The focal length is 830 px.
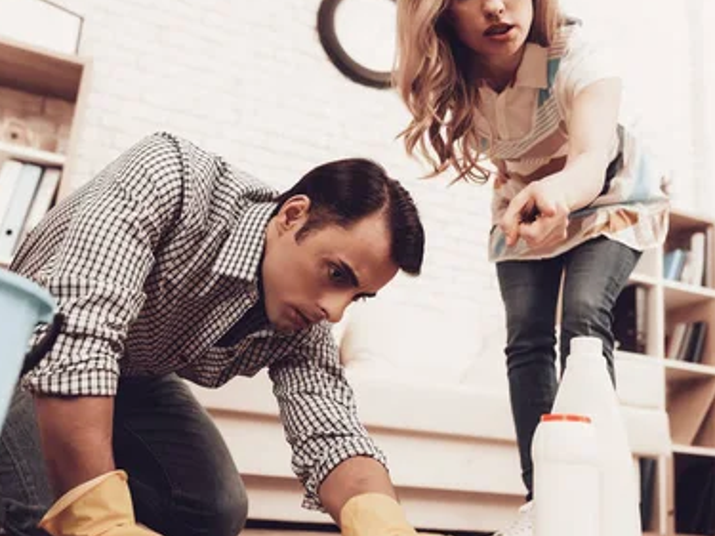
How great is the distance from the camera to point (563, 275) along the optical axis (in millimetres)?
1513

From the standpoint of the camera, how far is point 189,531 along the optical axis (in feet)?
4.58

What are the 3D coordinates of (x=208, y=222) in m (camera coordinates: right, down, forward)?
(-0.21, -0.06, 1.19)

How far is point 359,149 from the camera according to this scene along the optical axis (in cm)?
331

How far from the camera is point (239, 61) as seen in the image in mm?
3187

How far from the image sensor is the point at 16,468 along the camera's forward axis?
51.1 inches

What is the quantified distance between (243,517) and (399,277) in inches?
69.5

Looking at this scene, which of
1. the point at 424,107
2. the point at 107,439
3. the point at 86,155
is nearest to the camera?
the point at 107,439

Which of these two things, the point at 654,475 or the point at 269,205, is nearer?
the point at 269,205

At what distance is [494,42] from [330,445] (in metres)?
0.71

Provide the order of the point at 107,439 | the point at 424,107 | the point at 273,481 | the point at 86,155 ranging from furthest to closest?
1. the point at 86,155
2. the point at 273,481
3. the point at 424,107
4. the point at 107,439

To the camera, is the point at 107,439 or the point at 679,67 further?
the point at 679,67

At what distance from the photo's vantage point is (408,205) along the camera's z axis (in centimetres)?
117

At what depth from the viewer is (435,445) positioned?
95.7 inches

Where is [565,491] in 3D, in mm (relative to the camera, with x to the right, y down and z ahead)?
(215, 231, 845)

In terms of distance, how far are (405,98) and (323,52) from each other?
77.4 inches

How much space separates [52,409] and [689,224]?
323cm

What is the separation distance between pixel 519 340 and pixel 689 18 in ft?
11.1

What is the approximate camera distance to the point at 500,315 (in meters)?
3.34

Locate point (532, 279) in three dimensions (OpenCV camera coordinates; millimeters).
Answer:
(323, 21, 1502)

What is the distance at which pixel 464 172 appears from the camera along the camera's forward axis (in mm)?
1470

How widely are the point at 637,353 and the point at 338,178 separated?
2.43 m

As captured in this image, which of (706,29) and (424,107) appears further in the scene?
(706,29)
